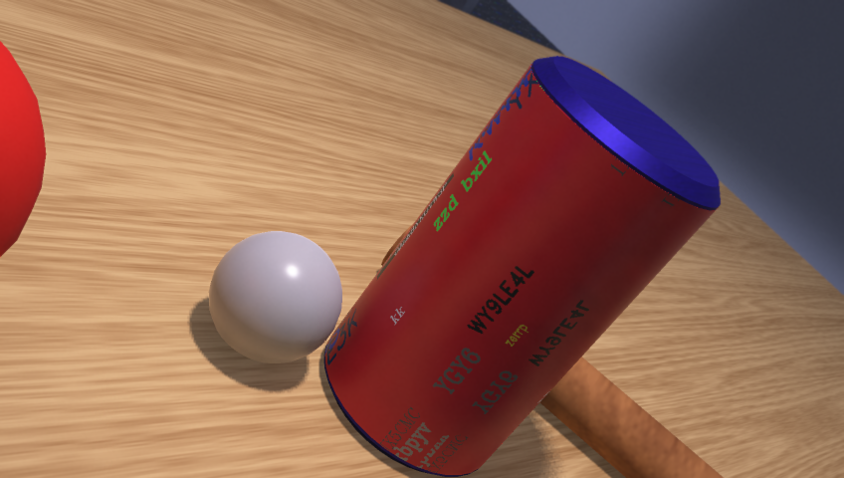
**Less than 100 mm from the camera: is that where the can located at (x=516, y=268) is?
A) Yes
B) No**
B

**Give me the depth of the surface at (x=427, y=409).
A) 175 mm
B) 259 mm**
B

**At what distance from the camera does the surface at (x=335, y=367) appear?
A) 167 mm
B) 276 mm**
B

**What distance is the surface at (x=391, y=227) from the camera at?
A) 399 mm
B) 235 mm
C) 677 mm**
A

**how far away is the surface at (x=427, y=409) from the ball located at (x=275, y=297)
A) 27 mm
B) 114 mm
C) 13 mm
D) 55 mm**
D

**The can located at (x=516, y=268) and the surface at (x=335, y=367): distance?
A) 20 mm
B) 72 mm
C) 31 mm
D) 47 mm**
B

